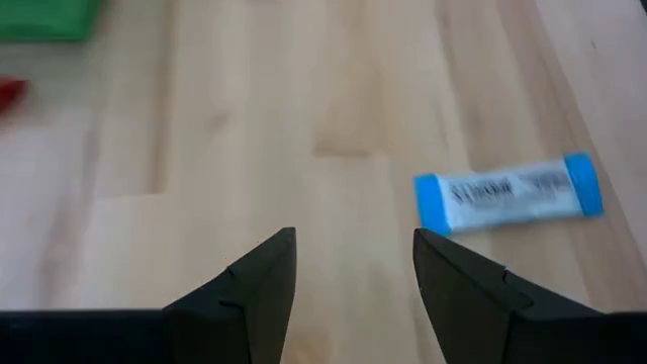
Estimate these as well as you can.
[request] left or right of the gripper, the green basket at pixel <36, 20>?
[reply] Left, I think.
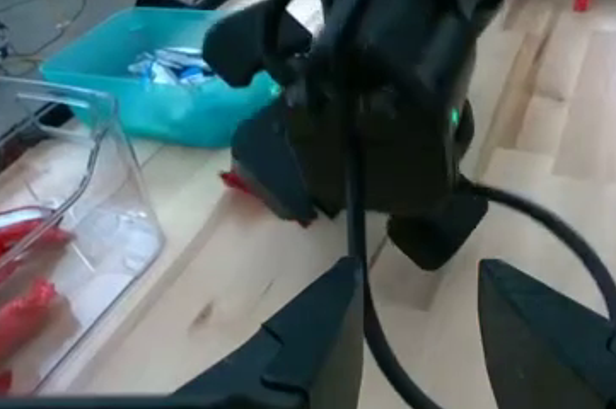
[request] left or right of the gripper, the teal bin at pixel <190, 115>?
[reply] Left, I think.
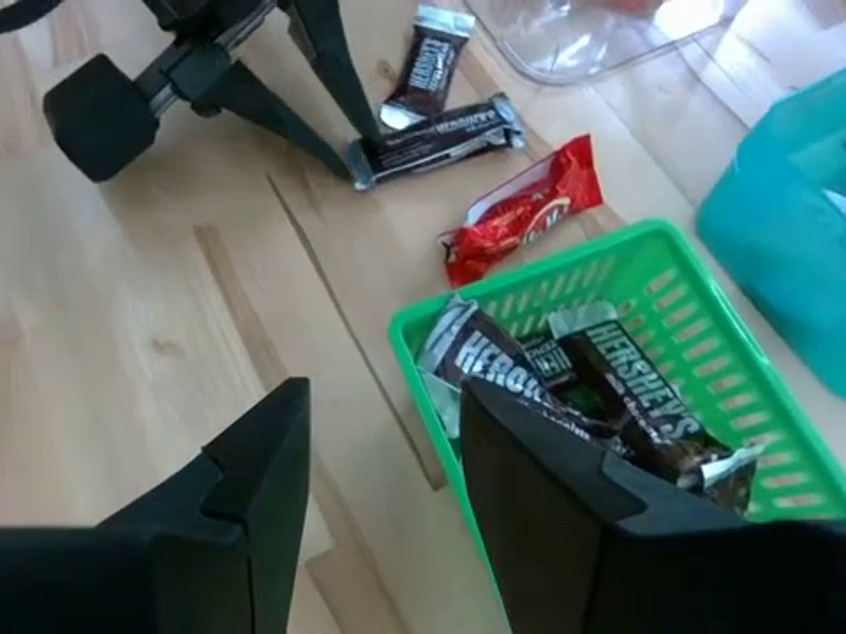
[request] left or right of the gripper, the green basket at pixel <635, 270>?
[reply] Right, I think.
